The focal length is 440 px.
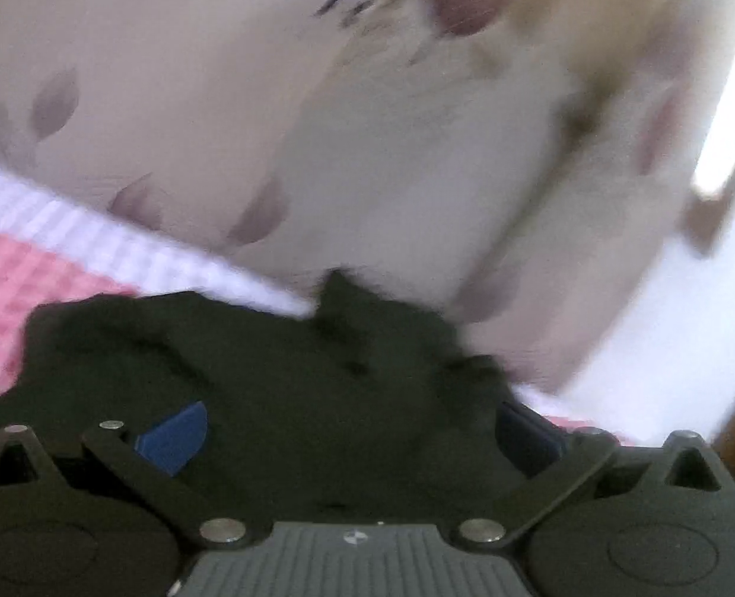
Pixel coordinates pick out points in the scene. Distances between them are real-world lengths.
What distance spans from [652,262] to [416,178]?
1.192ft

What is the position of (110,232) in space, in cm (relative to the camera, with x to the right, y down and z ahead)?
(-23.7, -6.2, 35.4)

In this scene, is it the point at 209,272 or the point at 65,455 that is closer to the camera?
the point at 65,455

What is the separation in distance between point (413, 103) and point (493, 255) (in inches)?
7.51

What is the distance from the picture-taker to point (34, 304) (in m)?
0.226

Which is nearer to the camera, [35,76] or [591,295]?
[35,76]

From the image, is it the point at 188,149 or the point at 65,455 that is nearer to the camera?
the point at 65,455

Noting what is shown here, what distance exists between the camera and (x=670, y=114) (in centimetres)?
35.9

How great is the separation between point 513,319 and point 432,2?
344 mm

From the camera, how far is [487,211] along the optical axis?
44.5 cm

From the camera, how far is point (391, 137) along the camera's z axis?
0.376m

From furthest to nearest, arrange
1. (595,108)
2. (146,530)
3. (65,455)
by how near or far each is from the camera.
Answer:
(595,108) > (65,455) > (146,530)

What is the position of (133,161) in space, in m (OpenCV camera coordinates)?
(-0.228, -0.134, 0.371)

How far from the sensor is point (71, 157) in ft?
1.166

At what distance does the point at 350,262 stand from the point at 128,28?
0.326m

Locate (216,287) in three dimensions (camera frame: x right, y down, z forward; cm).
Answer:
(-13.5, -1.0, 37.8)

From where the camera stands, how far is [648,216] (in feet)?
1.472

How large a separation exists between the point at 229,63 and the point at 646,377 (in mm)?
759

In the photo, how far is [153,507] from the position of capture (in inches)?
2.45

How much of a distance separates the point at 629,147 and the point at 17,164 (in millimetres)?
637

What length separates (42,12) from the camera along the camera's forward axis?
10.48 inches

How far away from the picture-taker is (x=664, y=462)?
73 mm

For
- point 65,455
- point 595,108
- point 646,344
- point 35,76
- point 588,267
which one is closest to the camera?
point 65,455
